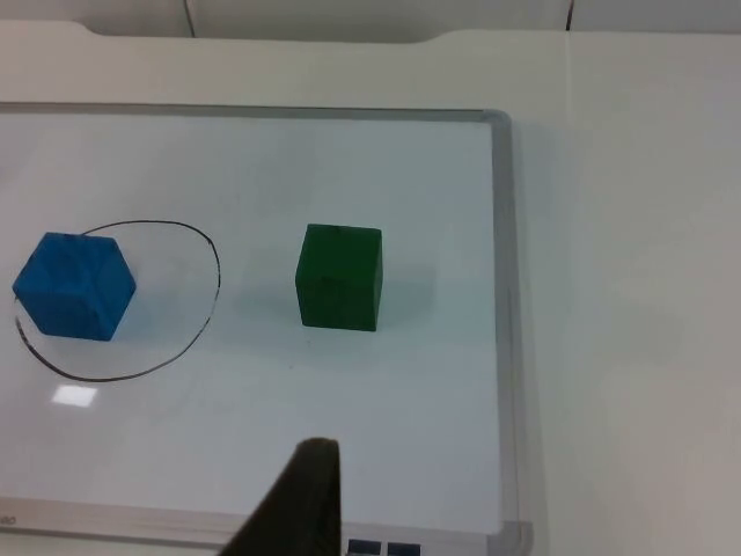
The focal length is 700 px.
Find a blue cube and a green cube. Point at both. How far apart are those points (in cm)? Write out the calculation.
Blue cube: pixel (75, 286), depth: about 43.9 cm
Green cube: pixel (338, 277), depth: about 43.2 cm
Gap in the image plane: about 16.2 cm
Depth gap = 43.9 - 43.2 = 0.7 cm
Straight-line distance = sqrt(gap in the image plane^2 + depth gap^2) = sqrt(16.2^2 + 0.7^2) = 16.2 cm
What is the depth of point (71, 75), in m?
0.696
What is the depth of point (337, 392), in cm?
44.1
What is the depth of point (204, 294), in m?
0.498
